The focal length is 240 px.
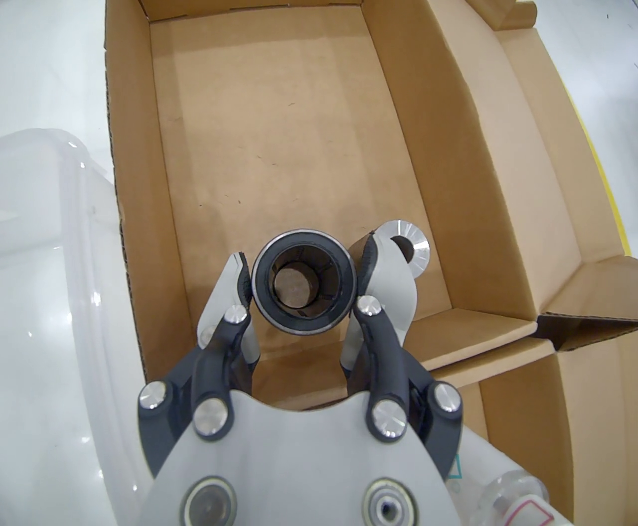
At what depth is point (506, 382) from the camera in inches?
6.43

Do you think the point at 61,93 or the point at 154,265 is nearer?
the point at 154,265

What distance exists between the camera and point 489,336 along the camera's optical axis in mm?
127

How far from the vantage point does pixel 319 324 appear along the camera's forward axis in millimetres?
106

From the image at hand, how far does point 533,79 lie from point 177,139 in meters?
0.406

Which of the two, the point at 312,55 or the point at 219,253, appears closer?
the point at 219,253

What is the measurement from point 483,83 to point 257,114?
172 mm

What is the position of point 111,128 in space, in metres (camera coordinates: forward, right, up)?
(0.117, -0.102, 0.064)

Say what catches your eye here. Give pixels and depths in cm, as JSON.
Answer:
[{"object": "black hollow cylinder", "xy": [298, 326], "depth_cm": 10.5}]

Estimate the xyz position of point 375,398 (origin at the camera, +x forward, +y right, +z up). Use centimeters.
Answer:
(6.1, 1.7, -3.8)

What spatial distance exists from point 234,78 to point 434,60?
0.523 feet

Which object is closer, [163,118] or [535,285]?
[535,285]

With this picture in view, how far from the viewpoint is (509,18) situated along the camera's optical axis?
0.829ft

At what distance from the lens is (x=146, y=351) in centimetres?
10.6

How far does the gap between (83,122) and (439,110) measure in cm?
28.2

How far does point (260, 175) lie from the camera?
189 millimetres

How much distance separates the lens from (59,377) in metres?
0.157

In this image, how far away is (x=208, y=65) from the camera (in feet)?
0.642
